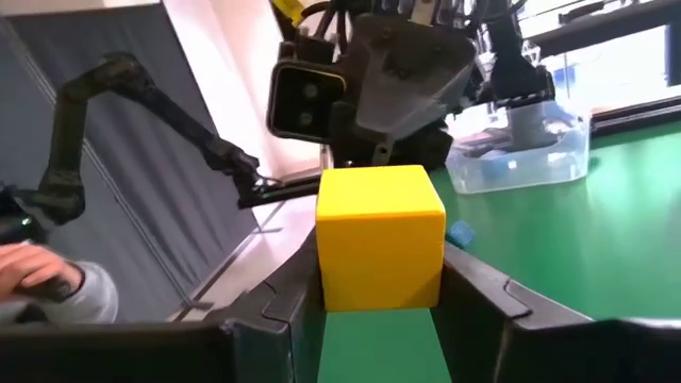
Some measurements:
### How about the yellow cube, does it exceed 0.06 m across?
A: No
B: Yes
A

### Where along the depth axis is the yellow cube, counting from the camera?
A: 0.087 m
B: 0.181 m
A

